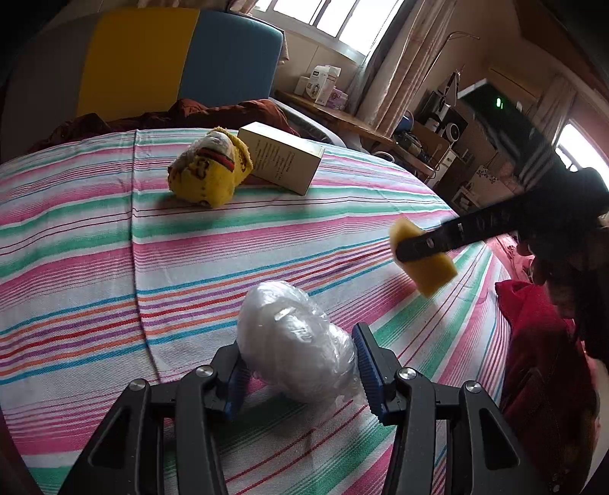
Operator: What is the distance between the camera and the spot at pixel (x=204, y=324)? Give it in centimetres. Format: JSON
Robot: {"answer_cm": 11.4}
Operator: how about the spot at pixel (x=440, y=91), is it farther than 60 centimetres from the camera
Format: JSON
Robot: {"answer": true}
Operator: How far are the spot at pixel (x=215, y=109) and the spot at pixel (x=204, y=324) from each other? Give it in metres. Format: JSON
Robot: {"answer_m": 0.502}
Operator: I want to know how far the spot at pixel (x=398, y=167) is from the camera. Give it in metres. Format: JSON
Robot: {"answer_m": 0.637}
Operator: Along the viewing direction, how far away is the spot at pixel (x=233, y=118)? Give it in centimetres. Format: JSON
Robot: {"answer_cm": 39.5}
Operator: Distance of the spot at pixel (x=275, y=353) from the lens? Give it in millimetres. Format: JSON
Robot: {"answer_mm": 78}
